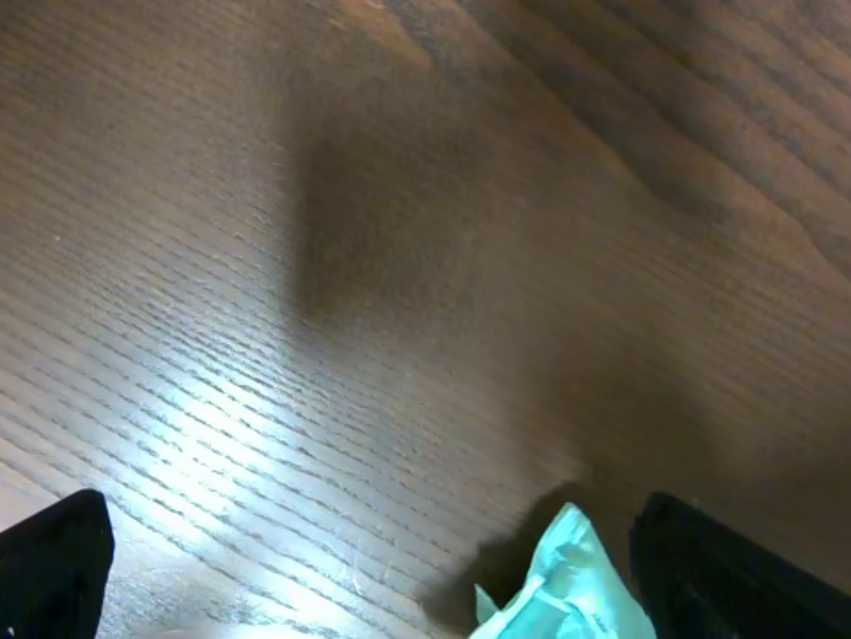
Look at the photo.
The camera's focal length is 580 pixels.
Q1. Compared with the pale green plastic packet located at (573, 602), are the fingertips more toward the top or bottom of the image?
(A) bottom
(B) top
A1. (B) top

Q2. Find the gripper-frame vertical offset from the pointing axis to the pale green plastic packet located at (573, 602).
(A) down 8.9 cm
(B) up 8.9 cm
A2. (A) down 8.9 cm

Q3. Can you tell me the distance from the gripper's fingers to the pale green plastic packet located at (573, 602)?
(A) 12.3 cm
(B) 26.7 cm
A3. (A) 12.3 cm

